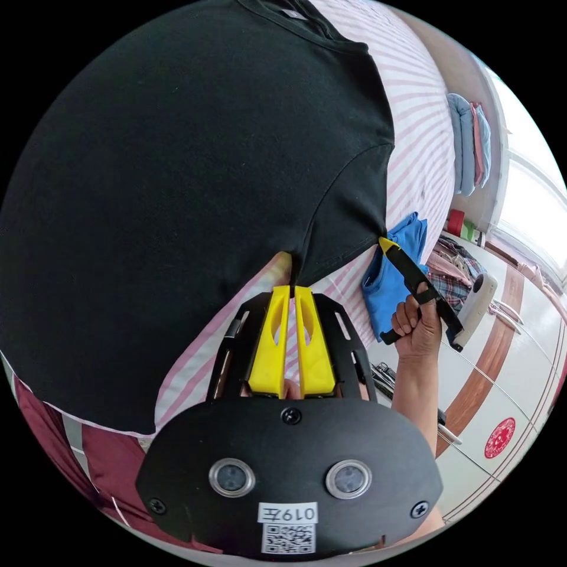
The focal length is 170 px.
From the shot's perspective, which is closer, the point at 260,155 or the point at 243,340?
the point at 243,340

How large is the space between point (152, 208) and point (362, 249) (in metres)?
0.250

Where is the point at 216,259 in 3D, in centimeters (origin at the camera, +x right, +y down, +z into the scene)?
(-5.8, -2.3, 13.0)

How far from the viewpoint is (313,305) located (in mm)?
103

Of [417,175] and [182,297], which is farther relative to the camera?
[417,175]

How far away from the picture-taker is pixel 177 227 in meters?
0.102

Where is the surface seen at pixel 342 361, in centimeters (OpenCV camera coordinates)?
(2.6, 3.4, 6.9)

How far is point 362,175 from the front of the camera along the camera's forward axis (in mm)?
168

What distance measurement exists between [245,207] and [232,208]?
0.035 feet

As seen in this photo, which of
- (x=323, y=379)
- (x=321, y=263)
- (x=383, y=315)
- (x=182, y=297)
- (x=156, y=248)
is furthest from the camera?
(x=383, y=315)

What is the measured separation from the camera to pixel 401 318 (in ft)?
0.695

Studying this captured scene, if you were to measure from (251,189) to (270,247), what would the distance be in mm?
53

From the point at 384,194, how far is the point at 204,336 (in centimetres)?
31.3

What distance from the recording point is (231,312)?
0.168m

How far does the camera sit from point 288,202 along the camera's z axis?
5.46 inches

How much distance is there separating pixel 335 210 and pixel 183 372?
0.871 ft

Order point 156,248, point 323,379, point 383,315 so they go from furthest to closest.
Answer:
point 383,315
point 156,248
point 323,379

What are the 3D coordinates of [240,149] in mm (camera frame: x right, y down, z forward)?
(-35, -105, 97)

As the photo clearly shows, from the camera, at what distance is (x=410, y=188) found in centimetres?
24.7

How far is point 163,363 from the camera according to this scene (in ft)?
0.462

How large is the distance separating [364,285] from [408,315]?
0.094 m

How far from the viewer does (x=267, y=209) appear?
13.3 cm

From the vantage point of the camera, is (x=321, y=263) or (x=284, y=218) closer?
(x=284, y=218)
